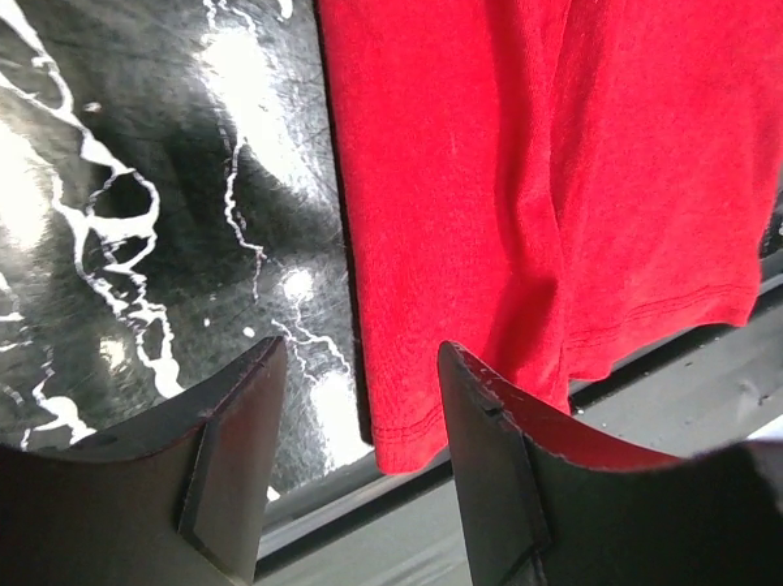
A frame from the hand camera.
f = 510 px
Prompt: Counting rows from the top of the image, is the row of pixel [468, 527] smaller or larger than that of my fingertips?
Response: larger

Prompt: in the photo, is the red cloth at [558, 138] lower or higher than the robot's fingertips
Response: higher

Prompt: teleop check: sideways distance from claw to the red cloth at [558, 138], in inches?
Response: right by 2.9

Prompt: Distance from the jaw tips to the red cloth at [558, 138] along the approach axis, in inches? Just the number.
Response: 3.5

